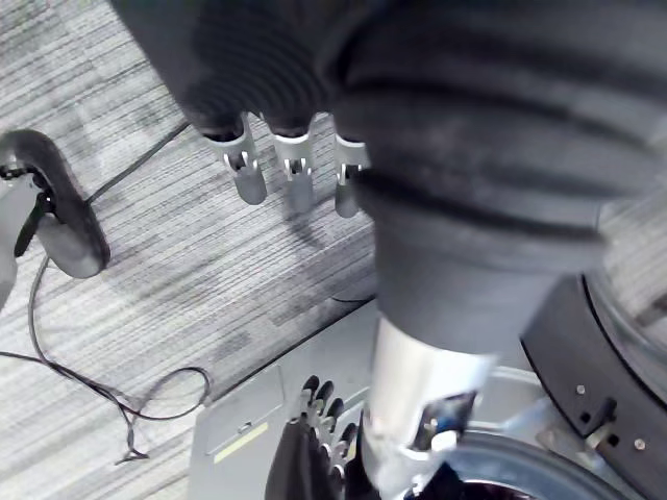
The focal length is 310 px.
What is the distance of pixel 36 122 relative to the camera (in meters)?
0.375

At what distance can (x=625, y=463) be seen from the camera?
0.740 ft

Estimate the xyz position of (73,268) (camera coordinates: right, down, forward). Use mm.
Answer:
(-361, 13, 425)

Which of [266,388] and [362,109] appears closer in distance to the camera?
[362,109]

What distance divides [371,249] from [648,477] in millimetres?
414

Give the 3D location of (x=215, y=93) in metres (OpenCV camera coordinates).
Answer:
(-0.027, -0.036, 0.069)

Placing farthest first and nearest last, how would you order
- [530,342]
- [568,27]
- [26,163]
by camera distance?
[26,163]
[530,342]
[568,27]

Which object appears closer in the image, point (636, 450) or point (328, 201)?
point (636, 450)

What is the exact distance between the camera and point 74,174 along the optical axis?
40.6 centimetres

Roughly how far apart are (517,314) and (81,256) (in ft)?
1.708

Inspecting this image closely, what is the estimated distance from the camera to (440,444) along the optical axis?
0.323ft

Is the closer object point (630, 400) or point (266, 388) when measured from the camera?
point (630, 400)

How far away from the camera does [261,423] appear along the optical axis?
1.478ft

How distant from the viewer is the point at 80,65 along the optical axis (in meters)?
0.364

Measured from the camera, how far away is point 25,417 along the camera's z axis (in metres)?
0.514

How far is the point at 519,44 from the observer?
3.8 centimetres

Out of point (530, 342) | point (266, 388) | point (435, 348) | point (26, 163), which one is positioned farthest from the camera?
point (266, 388)

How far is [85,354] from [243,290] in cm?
26.4

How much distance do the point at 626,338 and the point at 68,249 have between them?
0.596m

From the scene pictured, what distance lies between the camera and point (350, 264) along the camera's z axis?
554mm

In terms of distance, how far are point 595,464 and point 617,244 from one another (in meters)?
0.185

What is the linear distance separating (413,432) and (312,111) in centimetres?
9.3

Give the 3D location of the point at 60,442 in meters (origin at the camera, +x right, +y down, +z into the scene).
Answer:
(-0.493, 0.325, 0.547)
